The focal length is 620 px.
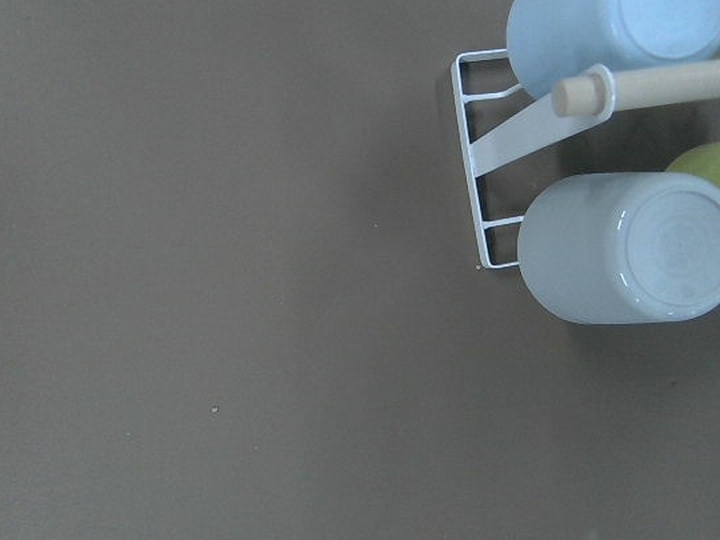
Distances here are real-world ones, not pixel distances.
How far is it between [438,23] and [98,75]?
0.672 feet

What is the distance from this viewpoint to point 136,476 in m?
0.369

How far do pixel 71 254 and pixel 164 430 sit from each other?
116 millimetres

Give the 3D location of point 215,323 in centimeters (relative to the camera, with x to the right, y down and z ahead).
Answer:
(-8.6, 3.2, 37.2)

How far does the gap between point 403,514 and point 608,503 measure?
134 mm

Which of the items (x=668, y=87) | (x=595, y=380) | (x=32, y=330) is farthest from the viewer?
(x=595, y=380)

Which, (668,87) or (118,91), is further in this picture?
(118,91)

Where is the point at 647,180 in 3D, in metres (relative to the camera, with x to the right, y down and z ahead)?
(0.111, -0.035, 0.236)

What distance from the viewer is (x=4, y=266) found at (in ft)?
1.184

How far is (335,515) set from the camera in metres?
0.379

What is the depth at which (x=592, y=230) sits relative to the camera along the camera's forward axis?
0.243 metres

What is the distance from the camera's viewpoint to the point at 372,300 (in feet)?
1.247

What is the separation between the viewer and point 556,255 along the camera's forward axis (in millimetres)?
267

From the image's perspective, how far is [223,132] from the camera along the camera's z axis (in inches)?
14.59

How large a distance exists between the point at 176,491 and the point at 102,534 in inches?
1.91

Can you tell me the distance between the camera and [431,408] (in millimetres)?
384

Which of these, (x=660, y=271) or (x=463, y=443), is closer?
(x=660, y=271)

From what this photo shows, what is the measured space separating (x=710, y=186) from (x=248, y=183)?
0.804 ft

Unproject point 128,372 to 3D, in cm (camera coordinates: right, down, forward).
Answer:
(-13.5, 6.0, 36.8)

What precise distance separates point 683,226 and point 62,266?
32.3cm

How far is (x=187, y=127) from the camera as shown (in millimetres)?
369

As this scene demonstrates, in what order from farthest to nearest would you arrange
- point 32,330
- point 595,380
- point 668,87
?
1. point 595,380
2. point 32,330
3. point 668,87
